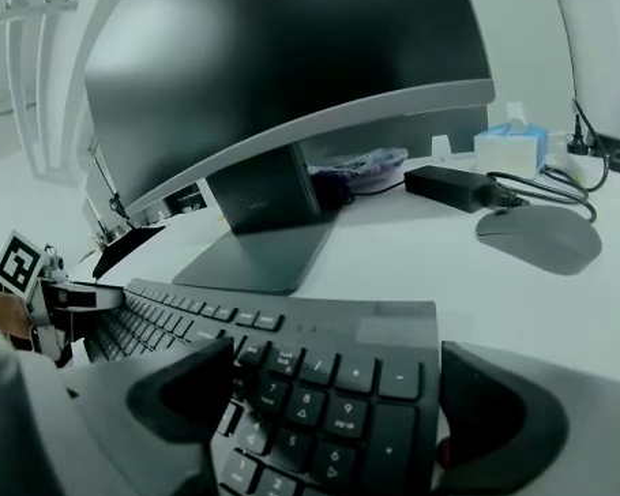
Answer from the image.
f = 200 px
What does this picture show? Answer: A gripper is positioned over a dark keyboard on a white desk, with a monitor, a mouse and a few other items nearby.
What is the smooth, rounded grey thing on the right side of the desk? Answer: A computer mouse
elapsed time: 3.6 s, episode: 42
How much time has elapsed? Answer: 3.6 s
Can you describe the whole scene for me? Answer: A white desk holds a large monitor on a dark stand, with a black keyboard in front of it and a grey mouse off to the right. Behind the mouse are a black power adapter with its cable and a blue and white tissue box. Two dark-tipped gripper fingers reach in from the bottom, on either side of the keyboard's number pad.
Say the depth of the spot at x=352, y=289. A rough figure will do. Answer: 16 cm.
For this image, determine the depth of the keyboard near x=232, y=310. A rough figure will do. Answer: 13 cm.
